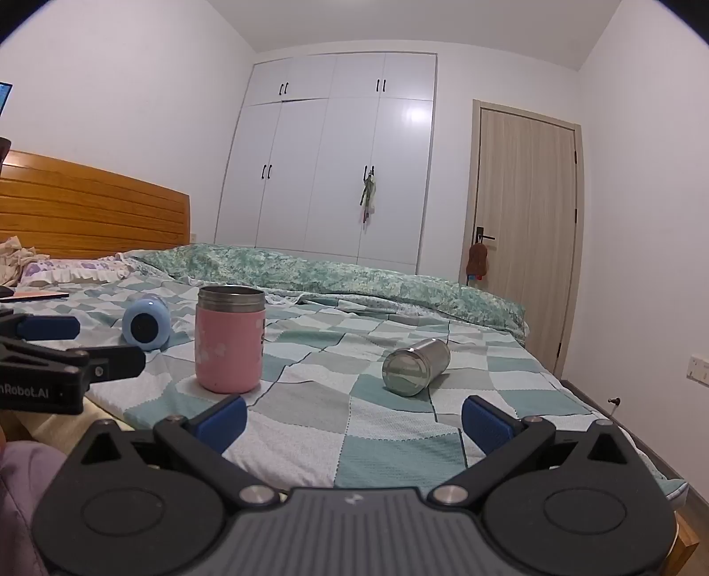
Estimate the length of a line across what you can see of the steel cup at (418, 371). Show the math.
Physical size: about 5.7 cm
Opposite edges: (410, 346), (424, 388)
Size in the image = sqrt((424 - 410)^2 + (388 - 346)^2) = 44 px
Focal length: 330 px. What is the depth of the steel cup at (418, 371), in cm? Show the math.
Depth = focal length * physical size / size in the image = 330 * 5.7 / 44 = 42.8 cm
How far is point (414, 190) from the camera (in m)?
2.25
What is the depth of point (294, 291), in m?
1.21
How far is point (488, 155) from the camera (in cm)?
209.9
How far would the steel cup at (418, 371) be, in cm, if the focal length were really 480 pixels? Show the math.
Depth = focal length * physical size / size in the image = 480 * 5.7 / 44 = 62.2 cm
